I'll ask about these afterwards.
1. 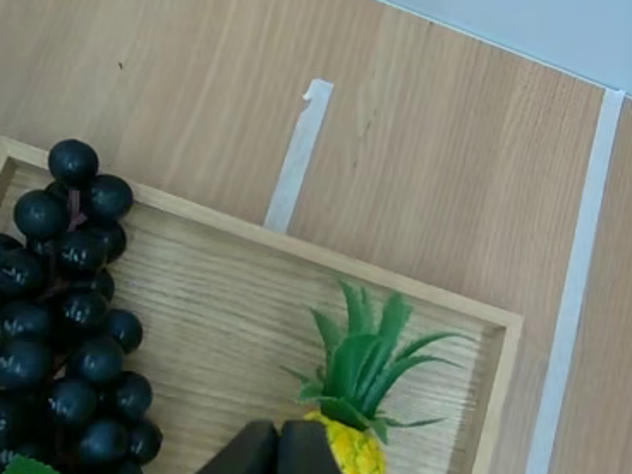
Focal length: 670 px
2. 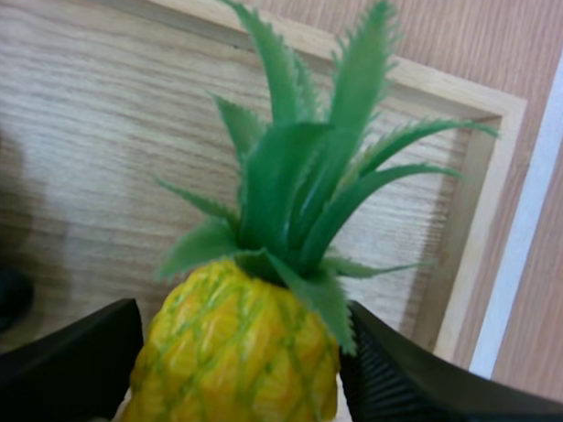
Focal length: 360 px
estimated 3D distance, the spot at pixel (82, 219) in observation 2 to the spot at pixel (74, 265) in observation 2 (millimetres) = 17
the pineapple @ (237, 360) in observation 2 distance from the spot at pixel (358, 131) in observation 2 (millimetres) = 56
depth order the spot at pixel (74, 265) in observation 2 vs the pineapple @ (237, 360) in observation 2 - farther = spot at pixel (74, 265) in observation 2
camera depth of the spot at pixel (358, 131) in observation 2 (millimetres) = 78
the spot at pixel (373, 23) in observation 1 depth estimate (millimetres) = 376
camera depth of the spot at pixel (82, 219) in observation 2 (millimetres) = 124
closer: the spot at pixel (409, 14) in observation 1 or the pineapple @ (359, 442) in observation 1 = pineapple @ (359, 442) in observation 1
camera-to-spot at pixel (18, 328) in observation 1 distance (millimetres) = 265
